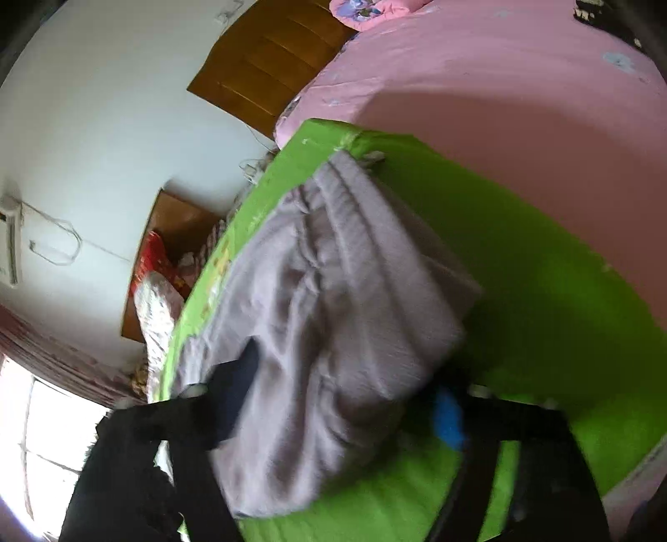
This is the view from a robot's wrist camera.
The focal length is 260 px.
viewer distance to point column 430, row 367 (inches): 3
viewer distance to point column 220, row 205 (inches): 60
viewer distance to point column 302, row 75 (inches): 41
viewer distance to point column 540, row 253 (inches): 4
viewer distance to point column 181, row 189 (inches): 53
